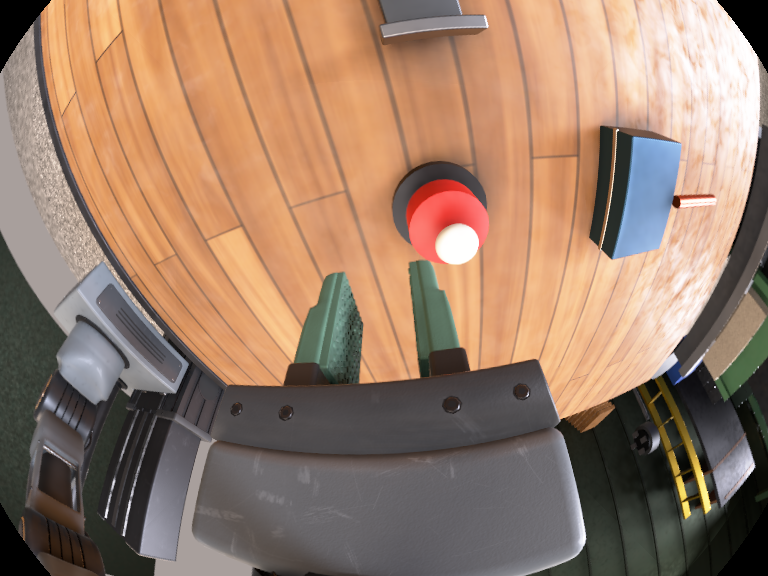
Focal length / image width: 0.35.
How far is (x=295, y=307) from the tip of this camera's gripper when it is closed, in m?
0.225

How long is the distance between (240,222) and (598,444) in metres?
4.117

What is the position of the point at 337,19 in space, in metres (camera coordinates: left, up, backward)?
(0.037, 0.212, -0.130)

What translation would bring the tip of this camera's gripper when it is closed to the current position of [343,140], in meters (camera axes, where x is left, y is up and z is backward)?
(0.034, 0.130, -0.070)

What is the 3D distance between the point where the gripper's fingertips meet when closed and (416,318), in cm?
4.3

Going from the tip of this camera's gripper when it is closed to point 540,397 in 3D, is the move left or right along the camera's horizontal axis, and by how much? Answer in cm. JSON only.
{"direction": "right", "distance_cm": 3.8}

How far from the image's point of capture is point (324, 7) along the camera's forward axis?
0.398 ft

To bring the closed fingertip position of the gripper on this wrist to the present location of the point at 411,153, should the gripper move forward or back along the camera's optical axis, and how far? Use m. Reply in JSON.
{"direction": "forward", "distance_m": 0.078}

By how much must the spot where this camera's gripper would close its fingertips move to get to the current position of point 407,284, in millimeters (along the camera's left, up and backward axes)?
(-27, 8, -172)

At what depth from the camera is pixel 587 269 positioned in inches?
11.34

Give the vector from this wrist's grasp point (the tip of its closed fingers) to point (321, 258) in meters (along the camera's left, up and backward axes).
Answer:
(0.067, 0.036, -0.148)

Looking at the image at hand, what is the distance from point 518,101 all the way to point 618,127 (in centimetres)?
12.7

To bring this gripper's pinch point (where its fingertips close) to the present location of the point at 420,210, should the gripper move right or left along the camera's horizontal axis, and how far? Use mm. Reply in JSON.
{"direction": "right", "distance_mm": 28}

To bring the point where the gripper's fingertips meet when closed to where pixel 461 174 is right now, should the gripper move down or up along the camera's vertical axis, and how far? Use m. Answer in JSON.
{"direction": "up", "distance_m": 0.103}

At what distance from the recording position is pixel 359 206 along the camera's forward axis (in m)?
0.242

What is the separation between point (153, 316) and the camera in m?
0.336

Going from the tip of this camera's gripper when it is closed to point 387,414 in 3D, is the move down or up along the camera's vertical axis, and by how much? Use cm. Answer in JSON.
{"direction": "down", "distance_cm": 2.6}

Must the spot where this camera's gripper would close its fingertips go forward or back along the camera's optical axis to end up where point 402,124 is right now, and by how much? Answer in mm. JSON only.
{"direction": "forward", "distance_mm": 61}

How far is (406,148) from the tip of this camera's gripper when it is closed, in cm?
14.7

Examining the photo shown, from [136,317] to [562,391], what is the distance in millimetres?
948
